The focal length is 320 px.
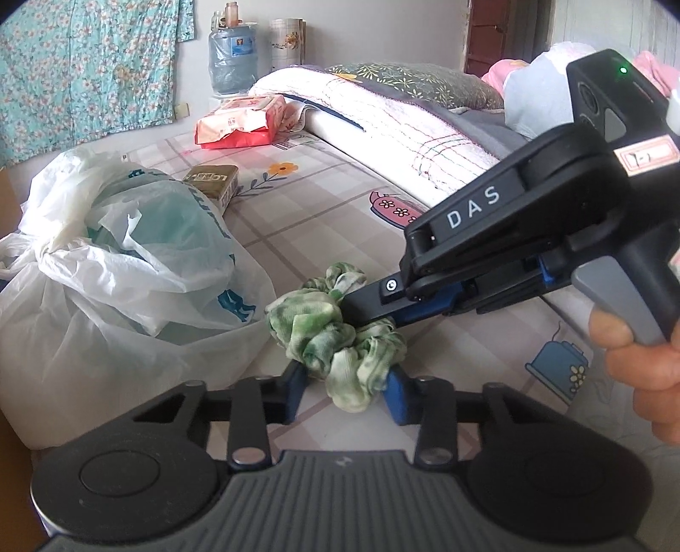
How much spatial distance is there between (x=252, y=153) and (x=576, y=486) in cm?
44.2

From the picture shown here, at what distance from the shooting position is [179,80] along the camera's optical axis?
4.248 feet

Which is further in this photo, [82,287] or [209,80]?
[209,80]

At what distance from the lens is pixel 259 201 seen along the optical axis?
293 mm

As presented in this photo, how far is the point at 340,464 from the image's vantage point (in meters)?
0.059

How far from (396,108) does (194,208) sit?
0.975 ft

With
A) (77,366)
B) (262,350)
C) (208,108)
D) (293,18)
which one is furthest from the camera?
(208,108)

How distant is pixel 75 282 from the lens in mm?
105

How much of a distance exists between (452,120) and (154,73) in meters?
1.693

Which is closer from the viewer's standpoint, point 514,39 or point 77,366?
point 77,366

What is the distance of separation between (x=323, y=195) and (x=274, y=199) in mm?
47

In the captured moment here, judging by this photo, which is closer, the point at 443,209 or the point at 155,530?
the point at 155,530

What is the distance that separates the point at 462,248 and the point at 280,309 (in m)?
0.083

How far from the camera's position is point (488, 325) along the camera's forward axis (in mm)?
185

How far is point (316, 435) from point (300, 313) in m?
0.058

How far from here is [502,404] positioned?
0.261 ft

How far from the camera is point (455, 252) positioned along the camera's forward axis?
0.109 m

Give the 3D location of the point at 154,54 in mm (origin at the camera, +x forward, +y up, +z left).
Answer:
(1107, 1228, 991)

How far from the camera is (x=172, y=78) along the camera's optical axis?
125.5 cm

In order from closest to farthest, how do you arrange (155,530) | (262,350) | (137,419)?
(155,530) < (137,419) < (262,350)

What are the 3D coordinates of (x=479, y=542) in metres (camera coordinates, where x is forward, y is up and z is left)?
(0.036, -0.040, -0.021)

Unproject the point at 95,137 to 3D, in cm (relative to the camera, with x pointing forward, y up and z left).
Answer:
(121.6, 83.8, 137.4)

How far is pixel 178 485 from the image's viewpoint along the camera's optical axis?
4.7 centimetres
